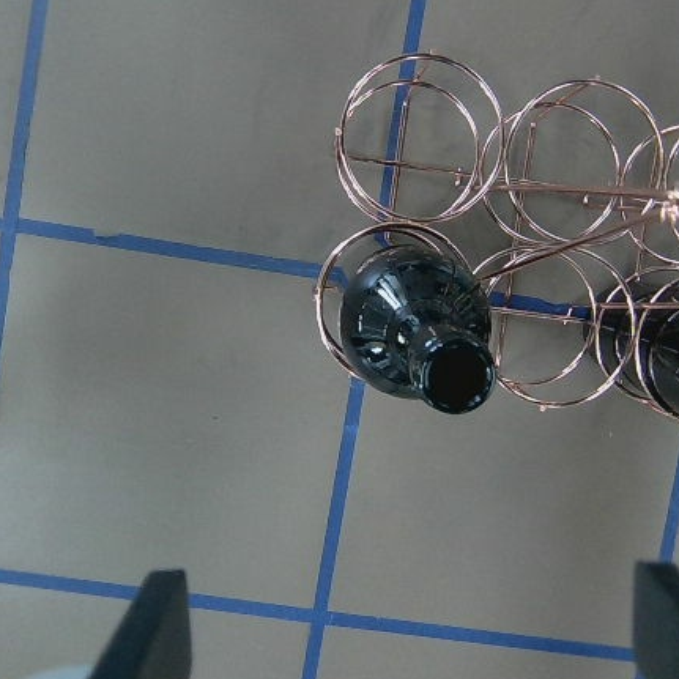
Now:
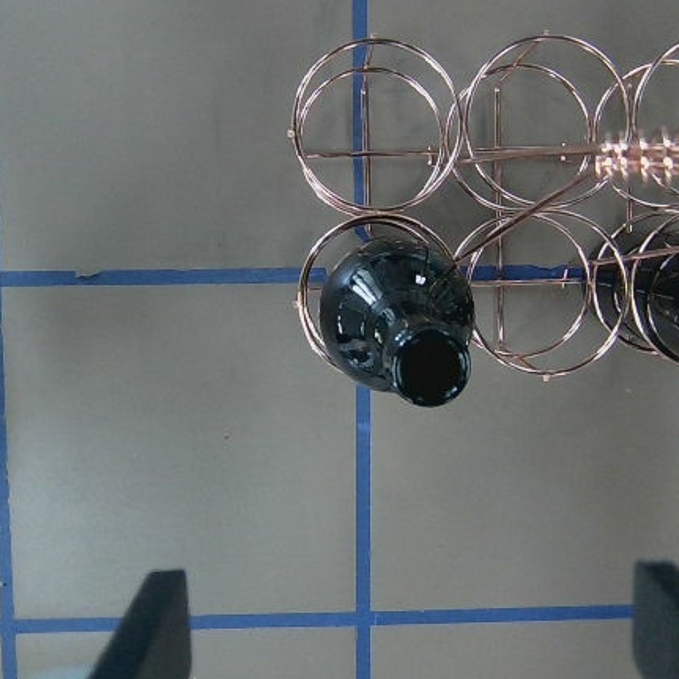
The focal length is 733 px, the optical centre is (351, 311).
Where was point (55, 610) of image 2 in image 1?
[15, 562]
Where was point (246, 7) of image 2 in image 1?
[305, 1]
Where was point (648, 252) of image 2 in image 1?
[658, 303]
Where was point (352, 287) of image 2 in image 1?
[377, 289]
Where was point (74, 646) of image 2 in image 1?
[29, 601]
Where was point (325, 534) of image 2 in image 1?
[295, 528]
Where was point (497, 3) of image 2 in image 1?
[546, 41]
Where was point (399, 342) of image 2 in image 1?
[430, 347]
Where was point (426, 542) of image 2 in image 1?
[392, 551]
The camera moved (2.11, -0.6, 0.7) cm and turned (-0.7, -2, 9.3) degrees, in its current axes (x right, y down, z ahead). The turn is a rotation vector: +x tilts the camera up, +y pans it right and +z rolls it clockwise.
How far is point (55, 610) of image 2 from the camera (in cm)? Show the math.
Match in image 1: (15, 562)
Lens distortion: small
Corrected for the turn = (15, 562) rotated by (0.7, 2, -9.3) degrees = (90, 597)
Disparity in x = 90 − 55 = 35 px
Pixels from centre = 90 − 351 = -261 px
Depth = (focal length × move right − pixels from centre × move ahead) ÷ disparity = (733 × 2.11 − (-261) × 0.7) ÷ 35 = (1546.63 − (-182.7)) ÷ 35 = 1729.33 ÷ 35 = 49.4 cm
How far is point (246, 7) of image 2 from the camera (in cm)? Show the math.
Match in image 1: (305, 1)
Lens distortion: small
Corrected for the turn = (305, 1) rotated by (0.7, 2, -9.3) degrees = (280, 1)
Disparity in x = 280 − 246 = 34 px
Pixels from centre = 280 − 351 = -71 px
Depth = (focal length × move right − pixels from centre × move ahead) ÷ disparity = (733 × 2.11 − (-71) × 0.7) ÷ 34 = (1546.63 − (-49.7)) ÷ 34 = 1596.33 ÷ 34 = 47.0 cm
